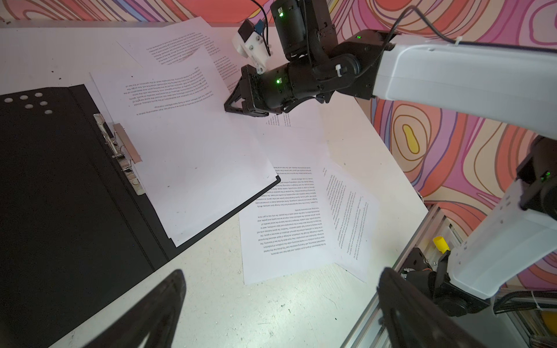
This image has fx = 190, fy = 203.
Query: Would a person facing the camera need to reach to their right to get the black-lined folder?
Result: yes
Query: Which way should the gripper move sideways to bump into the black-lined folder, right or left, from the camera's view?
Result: left
